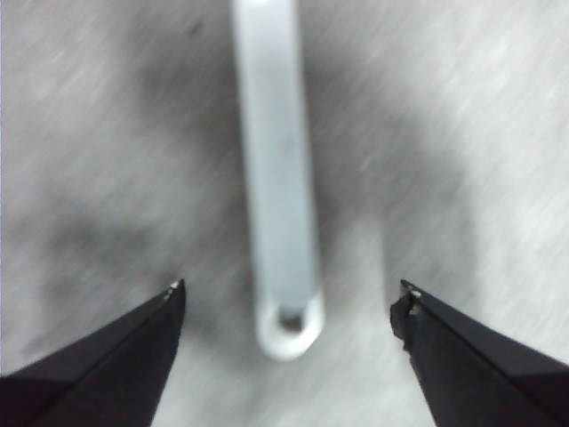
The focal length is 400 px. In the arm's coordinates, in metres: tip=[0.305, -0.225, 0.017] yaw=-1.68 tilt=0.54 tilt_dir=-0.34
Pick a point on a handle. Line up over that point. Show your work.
Handle: at (275, 178)
Going straight down, the gripper lands at: (288, 295)
Offset right in the image ≈ -0.005 m
Offset up in the image ≈ 0.041 m
Image right, in the arm's axes = (cos(yaw), sin(yaw)) = (cos(-1.68), sin(-1.68)) = (-0.109, -0.994)
Image up, in the arm's axes = (-sin(yaw), cos(yaw)) = (0.994, -0.109)
Move = offset right · image right + offset up · image up = -0.005 · (-0.109, -0.994) + 0.041 · (0.994, -0.109) = (0.041, 0.001) m
Target = tip + move = (0.305, -0.225) + (0.041, 0.001) = (0.346, -0.224) m
Distance to move = √(0.041² + 0.001²) = 0.041 m
Already lined up (within 0.02 m)? 0.041 ≥ 0.02, so no
